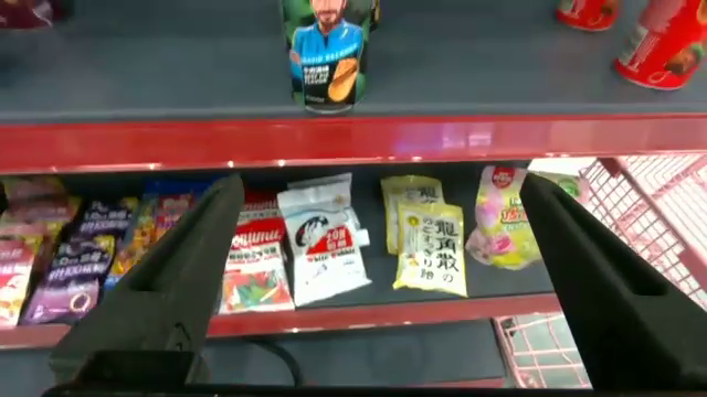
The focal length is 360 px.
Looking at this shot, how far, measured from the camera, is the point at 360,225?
73.6 centimetres

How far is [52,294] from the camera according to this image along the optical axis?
0.628m

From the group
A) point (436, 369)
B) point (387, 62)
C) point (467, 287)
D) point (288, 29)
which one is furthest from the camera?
point (436, 369)

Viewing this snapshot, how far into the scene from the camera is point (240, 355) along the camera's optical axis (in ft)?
3.136

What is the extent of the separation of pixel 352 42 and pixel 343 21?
0.019 metres

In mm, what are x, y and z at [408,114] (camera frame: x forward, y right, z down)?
(314, 51, -75)

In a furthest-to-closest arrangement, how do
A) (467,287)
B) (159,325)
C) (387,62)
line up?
(467,287) → (387,62) → (159,325)

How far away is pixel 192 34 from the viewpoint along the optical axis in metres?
0.401

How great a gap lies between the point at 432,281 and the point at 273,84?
45.9cm

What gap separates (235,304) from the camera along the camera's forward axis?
62.8 centimetres

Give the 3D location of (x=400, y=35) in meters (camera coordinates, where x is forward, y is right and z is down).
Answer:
(0.403, 0.057, -0.184)

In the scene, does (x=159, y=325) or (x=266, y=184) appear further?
(x=266, y=184)

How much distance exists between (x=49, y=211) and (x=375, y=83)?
2.475ft

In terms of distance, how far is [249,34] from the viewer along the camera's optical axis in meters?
0.402

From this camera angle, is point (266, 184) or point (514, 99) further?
point (266, 184)

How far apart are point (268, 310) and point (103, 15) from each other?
0.480m

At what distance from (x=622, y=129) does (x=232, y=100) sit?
360mm

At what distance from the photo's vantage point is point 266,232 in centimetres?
67.1

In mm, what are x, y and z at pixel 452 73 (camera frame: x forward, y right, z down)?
(353, 100, -124)

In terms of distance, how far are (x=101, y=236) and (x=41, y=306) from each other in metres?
0.142

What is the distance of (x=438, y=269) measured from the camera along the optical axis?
0.663m

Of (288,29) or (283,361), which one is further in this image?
(283,361)

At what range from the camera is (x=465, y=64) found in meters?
0.365
